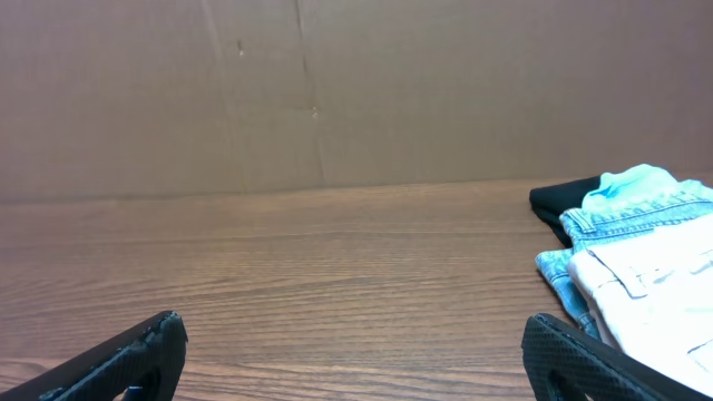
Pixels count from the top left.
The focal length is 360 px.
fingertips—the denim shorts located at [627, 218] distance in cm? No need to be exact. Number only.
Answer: 39
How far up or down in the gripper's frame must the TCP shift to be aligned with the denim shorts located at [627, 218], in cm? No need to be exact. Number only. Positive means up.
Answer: -10
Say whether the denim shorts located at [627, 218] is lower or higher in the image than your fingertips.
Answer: higher
